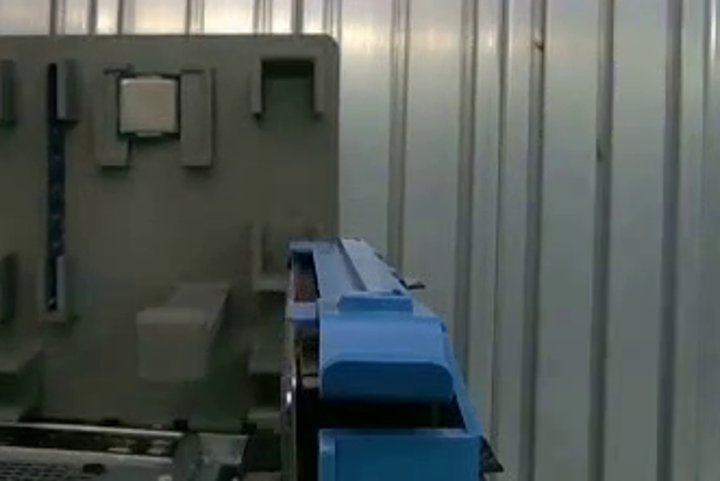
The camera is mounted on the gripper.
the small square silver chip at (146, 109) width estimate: 3.2 cm
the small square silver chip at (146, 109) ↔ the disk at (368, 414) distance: 38.2 cm
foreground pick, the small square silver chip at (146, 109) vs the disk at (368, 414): the disk
